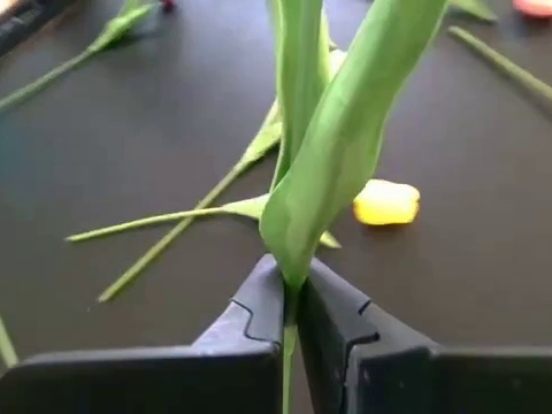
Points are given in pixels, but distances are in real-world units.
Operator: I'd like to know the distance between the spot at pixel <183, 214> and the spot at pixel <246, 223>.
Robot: 6.6 cm
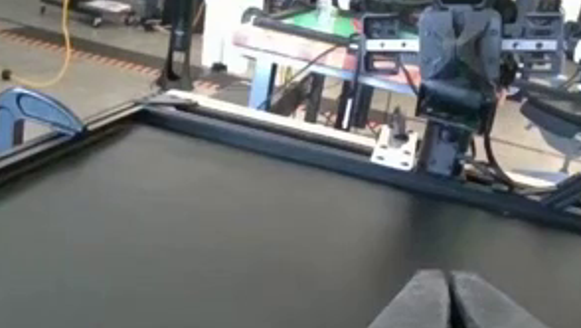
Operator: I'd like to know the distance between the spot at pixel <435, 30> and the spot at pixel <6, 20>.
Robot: 526.4 cm
